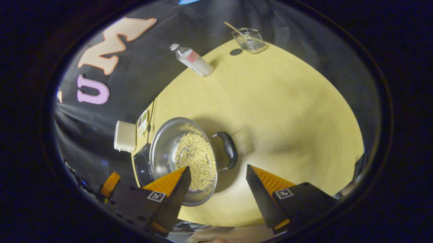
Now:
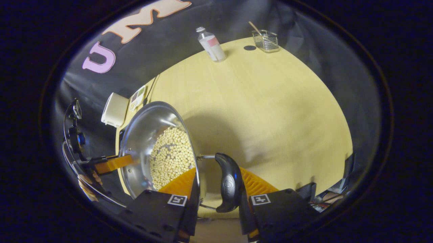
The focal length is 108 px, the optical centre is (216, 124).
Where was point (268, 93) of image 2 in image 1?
[264, 106]
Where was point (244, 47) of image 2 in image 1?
[230, 52]
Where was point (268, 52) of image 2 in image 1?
[256, 53]
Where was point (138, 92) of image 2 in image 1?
[142, 118]
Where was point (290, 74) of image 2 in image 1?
[286, 74]
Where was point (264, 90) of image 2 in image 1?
[260, 102]
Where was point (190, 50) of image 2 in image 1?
[177, 68]
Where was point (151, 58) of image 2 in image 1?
[142, 84]
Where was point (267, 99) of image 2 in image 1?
[264, 113]
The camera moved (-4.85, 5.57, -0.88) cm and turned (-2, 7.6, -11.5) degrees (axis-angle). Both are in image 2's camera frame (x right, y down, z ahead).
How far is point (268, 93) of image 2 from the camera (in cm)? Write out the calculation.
Match in image 1: (264, 106)
Lens distortion: too large to triangulate
Estimated depth ~ 25.9 cm
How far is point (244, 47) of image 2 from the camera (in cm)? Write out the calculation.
Match in image 1: (230, 52)
Lens distortion: too large to triangulate
Estimated depth ~ 36.0 cm
